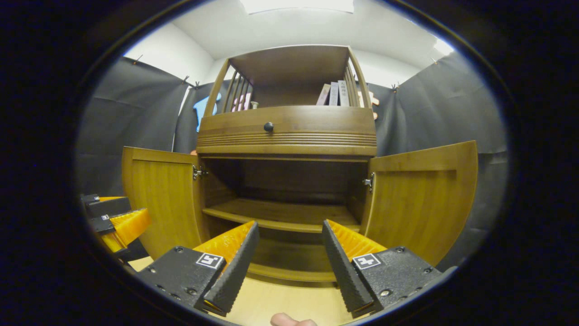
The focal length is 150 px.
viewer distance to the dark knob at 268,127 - 36 centimeters
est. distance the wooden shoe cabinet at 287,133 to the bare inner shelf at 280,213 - 32 centimeters
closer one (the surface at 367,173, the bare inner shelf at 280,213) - the surface at 367,173
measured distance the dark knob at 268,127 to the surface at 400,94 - 132 centimeters
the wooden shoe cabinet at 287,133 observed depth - 37 centimeters
